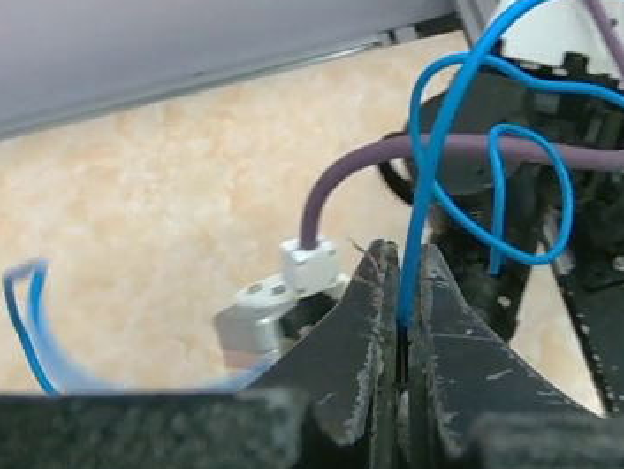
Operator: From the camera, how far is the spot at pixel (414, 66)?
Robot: 0.765m, roughly.
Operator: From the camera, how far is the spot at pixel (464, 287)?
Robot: 0.367m, roughly.
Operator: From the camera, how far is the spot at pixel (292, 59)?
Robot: 0.850m, roughly.
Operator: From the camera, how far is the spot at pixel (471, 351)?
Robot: 0.091m, roughly.
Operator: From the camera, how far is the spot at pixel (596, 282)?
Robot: 0.583m, roughly.
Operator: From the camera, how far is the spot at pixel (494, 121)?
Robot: 0.323m, roughly.
